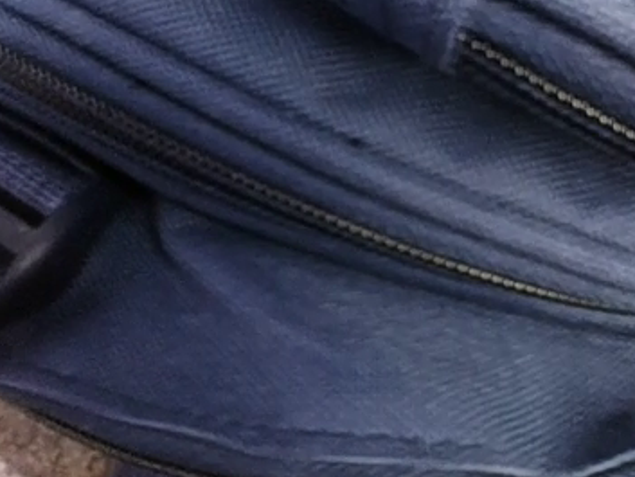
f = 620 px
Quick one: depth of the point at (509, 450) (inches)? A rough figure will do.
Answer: 3 in
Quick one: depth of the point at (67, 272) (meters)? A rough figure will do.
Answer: 0.08 m
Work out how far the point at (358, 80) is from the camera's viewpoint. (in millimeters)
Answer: 68 mm
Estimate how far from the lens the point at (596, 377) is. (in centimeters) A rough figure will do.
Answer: 7 cm
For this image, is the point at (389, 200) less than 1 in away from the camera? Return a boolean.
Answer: false
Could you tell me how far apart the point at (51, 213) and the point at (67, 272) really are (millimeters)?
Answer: 8 mm
